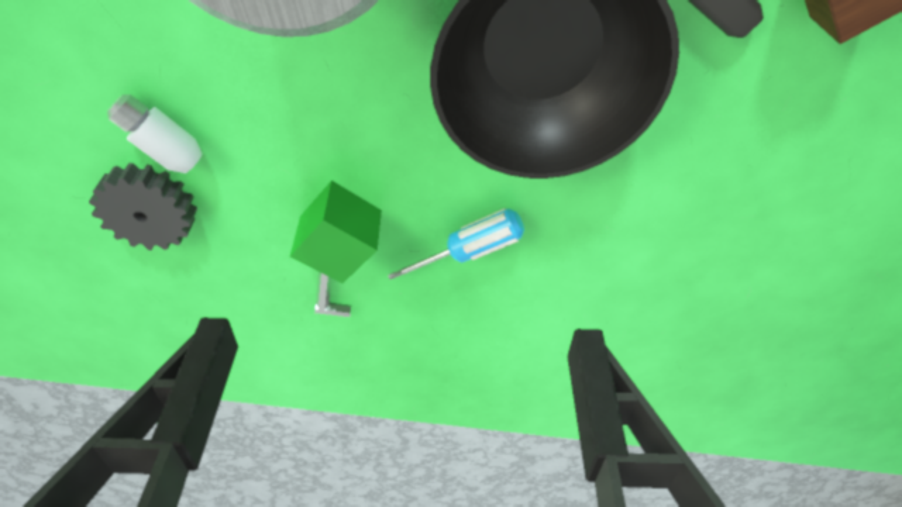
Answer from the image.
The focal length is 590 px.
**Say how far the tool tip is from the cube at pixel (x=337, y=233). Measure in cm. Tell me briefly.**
Close to 17.3 cm.

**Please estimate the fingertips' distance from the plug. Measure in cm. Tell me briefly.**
approx 20.6 cm

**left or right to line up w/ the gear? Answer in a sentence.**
For the gear, it's left.

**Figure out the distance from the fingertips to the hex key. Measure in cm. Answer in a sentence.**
The gap is 25.0 cm.

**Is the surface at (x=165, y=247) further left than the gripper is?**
Yes

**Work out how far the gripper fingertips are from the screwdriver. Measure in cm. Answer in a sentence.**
That's about 19.6 cm.

